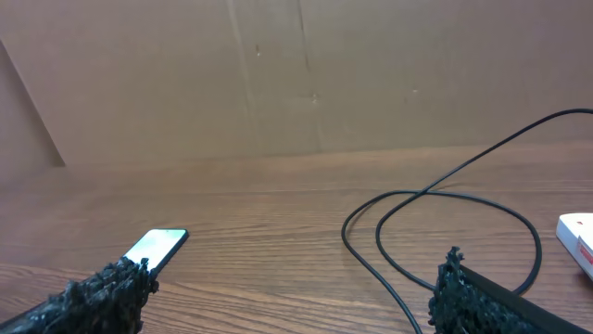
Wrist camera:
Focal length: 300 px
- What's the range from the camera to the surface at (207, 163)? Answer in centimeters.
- About 72.0cm.
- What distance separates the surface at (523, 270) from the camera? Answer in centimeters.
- About 29.8cm.
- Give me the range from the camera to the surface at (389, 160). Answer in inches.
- About 22.4in.
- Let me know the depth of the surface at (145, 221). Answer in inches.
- About 20.8in.
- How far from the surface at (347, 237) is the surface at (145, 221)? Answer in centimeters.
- About 36.0cm.
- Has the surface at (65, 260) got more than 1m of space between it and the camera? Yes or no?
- No.
